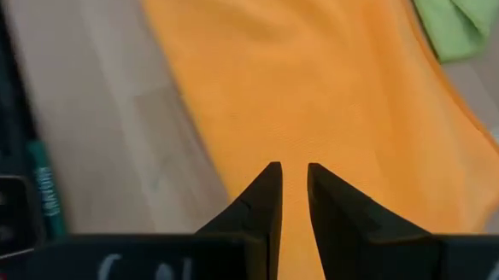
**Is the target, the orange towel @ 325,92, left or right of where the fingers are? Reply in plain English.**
The side of the gripper that the orange towel @ 325,92 is on is the right.

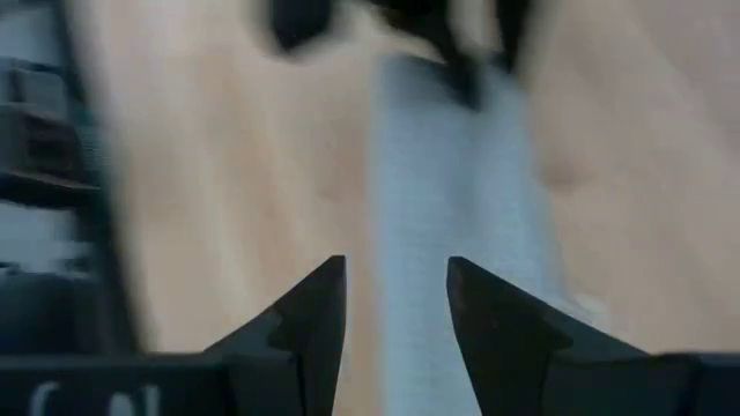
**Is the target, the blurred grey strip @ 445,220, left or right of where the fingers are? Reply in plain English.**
The side of the gripper that the blurred grey strip @ 445,220 is on is the right.

